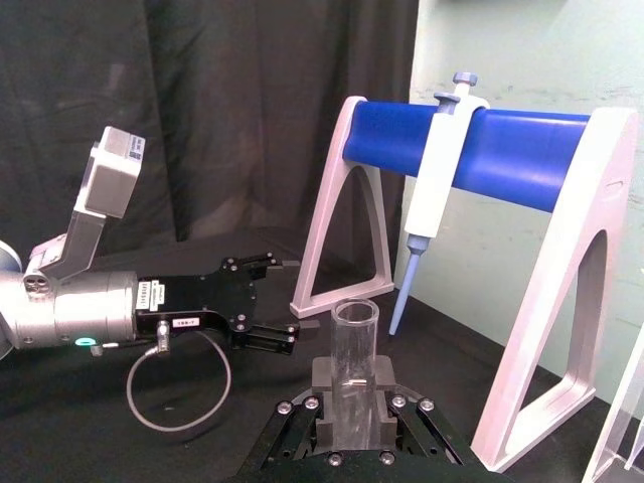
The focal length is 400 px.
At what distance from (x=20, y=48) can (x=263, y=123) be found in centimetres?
37.8

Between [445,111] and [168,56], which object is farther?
[168,56]

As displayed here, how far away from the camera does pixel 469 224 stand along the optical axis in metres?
0.821

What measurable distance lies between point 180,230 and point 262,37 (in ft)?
1.271

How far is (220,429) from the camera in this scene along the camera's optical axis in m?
0.348

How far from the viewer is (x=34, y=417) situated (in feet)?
1.156

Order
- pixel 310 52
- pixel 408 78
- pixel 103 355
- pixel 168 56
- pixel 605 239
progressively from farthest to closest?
1. pixel 408 78
2. pixel 310 52
3. pixel 168 56
4. pixel 103 355
5. pixel 605 239

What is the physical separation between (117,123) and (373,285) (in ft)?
1.561

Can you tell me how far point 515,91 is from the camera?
686 mm

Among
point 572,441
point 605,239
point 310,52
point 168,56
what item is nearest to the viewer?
point 605,239

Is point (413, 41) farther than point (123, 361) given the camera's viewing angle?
Yes

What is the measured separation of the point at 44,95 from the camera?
0.562m

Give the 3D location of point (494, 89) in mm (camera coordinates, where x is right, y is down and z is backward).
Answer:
(315, -279, -715)

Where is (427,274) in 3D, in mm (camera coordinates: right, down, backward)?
(254, 77, -951)

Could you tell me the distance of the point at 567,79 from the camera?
619 mm

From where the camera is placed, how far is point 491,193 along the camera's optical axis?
318mm

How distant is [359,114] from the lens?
457 mm

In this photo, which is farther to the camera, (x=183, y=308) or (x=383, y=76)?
(x=383, y=76)

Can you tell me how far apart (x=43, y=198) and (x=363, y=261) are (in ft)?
2.089

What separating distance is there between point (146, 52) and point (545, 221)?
71.9cm

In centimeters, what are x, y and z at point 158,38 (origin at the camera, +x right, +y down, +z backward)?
(-25.6, -32.1, -61.9)

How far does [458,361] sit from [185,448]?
29.8 centimetres

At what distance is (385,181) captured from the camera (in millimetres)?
880
